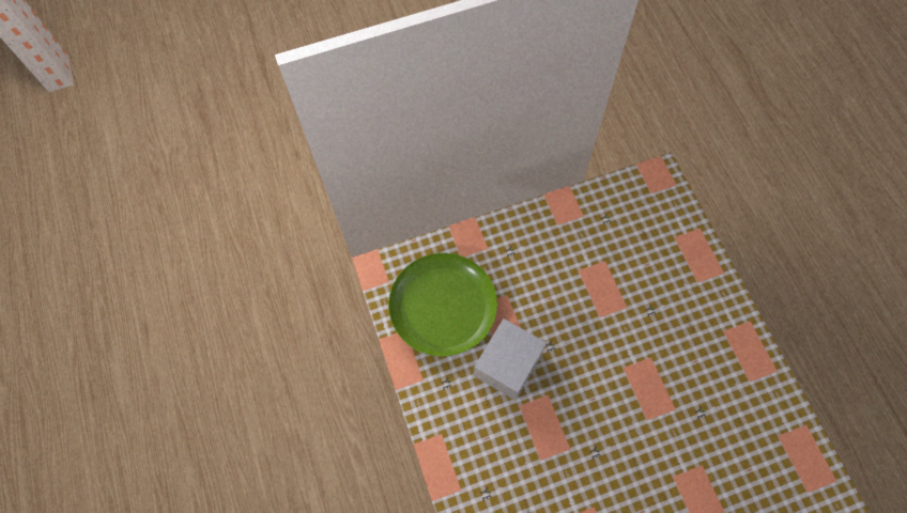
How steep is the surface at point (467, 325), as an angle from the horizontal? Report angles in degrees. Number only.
0
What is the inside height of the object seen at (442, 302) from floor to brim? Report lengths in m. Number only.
0.02
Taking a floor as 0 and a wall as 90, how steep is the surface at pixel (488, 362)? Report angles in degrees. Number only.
0
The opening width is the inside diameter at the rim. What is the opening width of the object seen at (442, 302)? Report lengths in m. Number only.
0.18
